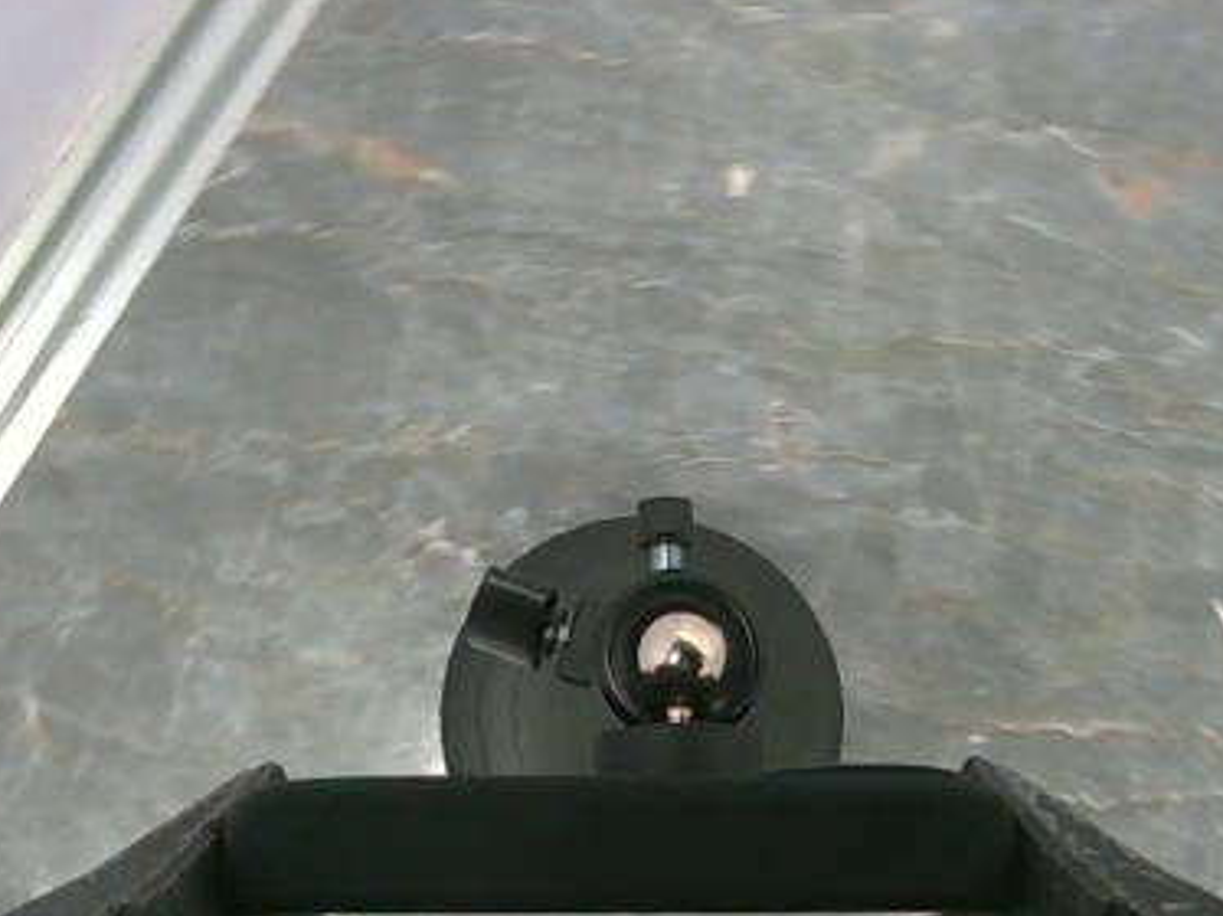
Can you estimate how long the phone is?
3.0 inches

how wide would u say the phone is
0.5 inches

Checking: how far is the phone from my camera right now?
4.5 inches

